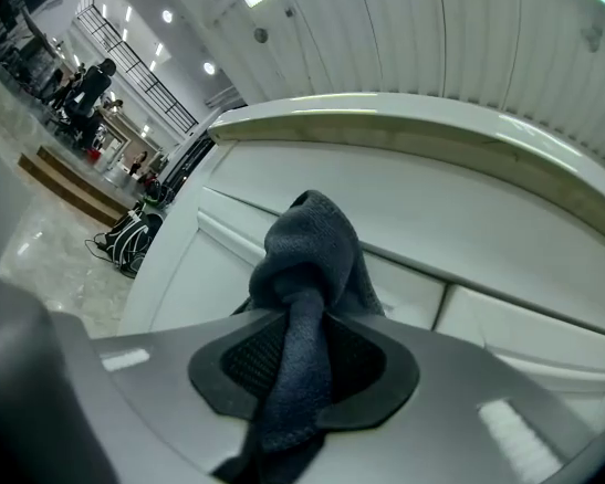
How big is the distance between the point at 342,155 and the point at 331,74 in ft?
7.939

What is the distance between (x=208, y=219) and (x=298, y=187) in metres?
0.109

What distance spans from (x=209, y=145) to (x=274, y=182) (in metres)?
4.817

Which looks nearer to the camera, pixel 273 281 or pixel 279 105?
pixel 273 281

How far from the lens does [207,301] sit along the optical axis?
0.458 feet

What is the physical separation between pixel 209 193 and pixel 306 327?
18.8 cm

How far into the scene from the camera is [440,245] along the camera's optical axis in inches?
3.36

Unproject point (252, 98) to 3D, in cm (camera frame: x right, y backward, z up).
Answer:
(-86.3, -215.5, 237.2)

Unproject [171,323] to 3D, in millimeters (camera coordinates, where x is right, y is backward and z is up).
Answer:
(-139, -146, -90)

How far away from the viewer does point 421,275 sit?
0.086m

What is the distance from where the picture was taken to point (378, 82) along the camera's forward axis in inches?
51.88

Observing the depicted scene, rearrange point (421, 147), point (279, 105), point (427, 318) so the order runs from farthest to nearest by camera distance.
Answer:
point (279, 105)
point (421, 147)
point (427, 318)

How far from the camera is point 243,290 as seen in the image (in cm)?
13.1

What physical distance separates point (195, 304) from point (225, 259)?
55mm

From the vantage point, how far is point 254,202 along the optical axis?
0.153m

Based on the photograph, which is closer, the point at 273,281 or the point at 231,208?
the point at 273,281

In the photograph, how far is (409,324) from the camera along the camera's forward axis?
0.264ft

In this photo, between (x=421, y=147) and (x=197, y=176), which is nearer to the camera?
(x=421, y=147)

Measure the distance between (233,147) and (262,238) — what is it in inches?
6.79

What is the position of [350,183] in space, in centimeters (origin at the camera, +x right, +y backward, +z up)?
(3.8, -12.3, 4.6)

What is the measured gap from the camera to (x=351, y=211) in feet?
0.379

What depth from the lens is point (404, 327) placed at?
0.223ft

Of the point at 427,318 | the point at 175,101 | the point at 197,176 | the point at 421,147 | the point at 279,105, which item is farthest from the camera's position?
the point at 175,101
